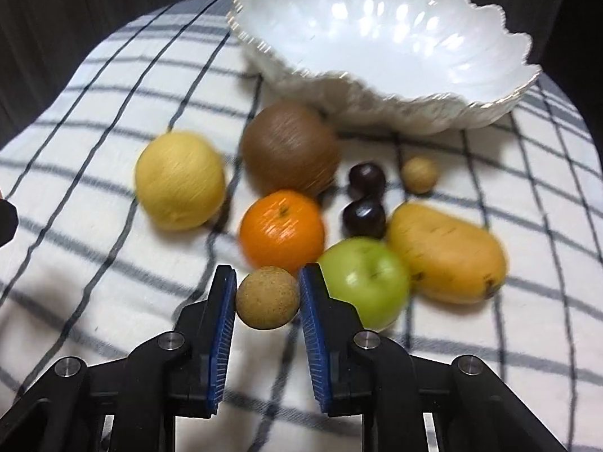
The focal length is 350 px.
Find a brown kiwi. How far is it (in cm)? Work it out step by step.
Pixel: (287, 148)
Edge pixels: (259, 113), (322, 190)
Apparent size = sqrt((322 - 259)**2 + (190 - 113)**2) = 99 px
Real size ~ 6.0 cm
Distance = focal length * real size / apparent size = 350 * 6.0 / 99 = 21.2 cm
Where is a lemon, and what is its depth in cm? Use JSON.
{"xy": [181, 183], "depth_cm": 17.8}
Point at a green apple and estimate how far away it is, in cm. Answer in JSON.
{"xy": [362, 274], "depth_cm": 14.5}
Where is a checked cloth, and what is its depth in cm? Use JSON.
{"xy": [87, 280], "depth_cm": 18.8}
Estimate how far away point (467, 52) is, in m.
0.305
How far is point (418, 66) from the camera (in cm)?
32.0
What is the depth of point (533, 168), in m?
0.233
